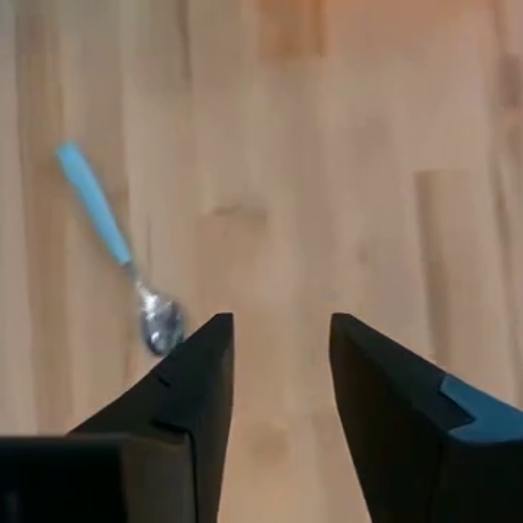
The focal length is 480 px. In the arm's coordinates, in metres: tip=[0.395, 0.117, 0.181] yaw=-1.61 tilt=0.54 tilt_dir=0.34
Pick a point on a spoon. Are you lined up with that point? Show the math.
Spoon: at (160, 311)
Going straight down, the gripper lands at: (332, 334)
Offset right in the image ~ -0.106 m
Offset up in the image ~ 0.013 m
Image right, in the arm's axes = (cos(yaw), sin(yaw)) = (cos(-1.61), sin(-1.61)) = (-0.039, -0.999)
Image up, in the arm's axes = (-sin(yaw), cos(yaw)) = (0.999, -0.039)
Move = offset right * image right + offset up * image up = -0.106 * (-0.039, -0.999) + 0.013 * (0.999, -0.039) = (0.017, 0.105) m
New position = tip + move = (0.395, 0.117) + (0.017, 0.105) = (0.412, 0.222) m
Length of the move = sqrt(0.017**2 + 0.105**2) = 0.106 m
Lined up (within 0.02 m)? 0.106 >= 0.02, so no
